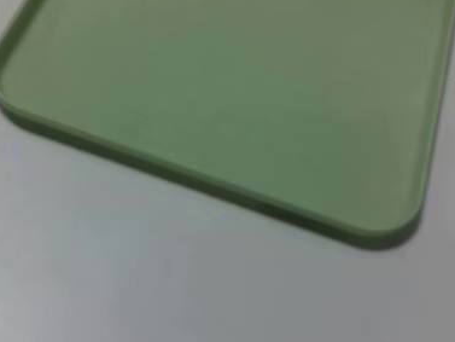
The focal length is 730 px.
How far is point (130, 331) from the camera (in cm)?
36.2
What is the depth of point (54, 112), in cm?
41.9
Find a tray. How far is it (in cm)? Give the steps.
Location: (248, 45)
Opposite edges: (23, 7), (444, 84)
Span in the image = √((444 - 23)² + (84 - 7)²) = 428 px
Real span ≈ 26.4 cm
Depth = focal length · real span / span in the image = 730 · 26.4 / 428 = 45.0 cm
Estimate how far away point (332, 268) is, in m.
0.393
